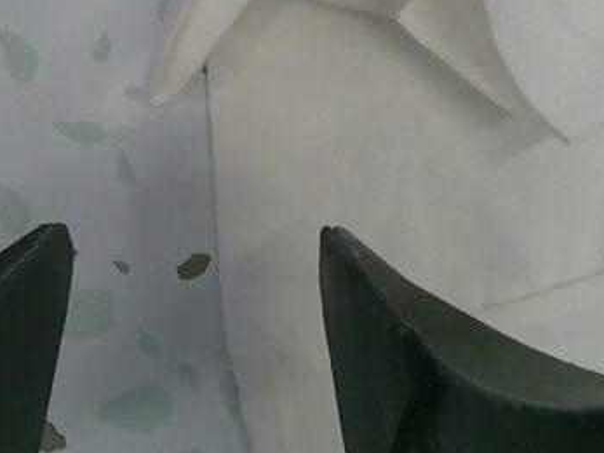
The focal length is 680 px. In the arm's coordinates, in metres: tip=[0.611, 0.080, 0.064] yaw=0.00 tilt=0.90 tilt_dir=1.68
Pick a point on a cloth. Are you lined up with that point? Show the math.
Cloth: pixel (495, 65)
Going straight down, the gripper lands at: (222, 221)
Gap right in the picture: about 0.075 m
Gap up in the picture: about 0.043 m
Picture right, in the arm's axes = (cos(yaw), sin(yaw)) = (cos(0.00), sin(0.00)) = (1.000, 0.000)
Picture up, in the arm's axes = (-sin(yaw), cos(yaw)) = (0.000, 1.000)
Move = gap right * picture right + gap up * picture up = 0.075 * (1.000, 0.000) + 0.043 * (0.000, 1.000) = (0.075, 0.043) m
Goal = tip + move = (0.611, 0.080) + (0.075, 0.043) = (0.686, 0.123) m
Distance to move = sqrt(0.075^2 + 0.043^2) = 0.086 m
Lined up (within 0.02 m)? 0.086 >= 0.02, so no
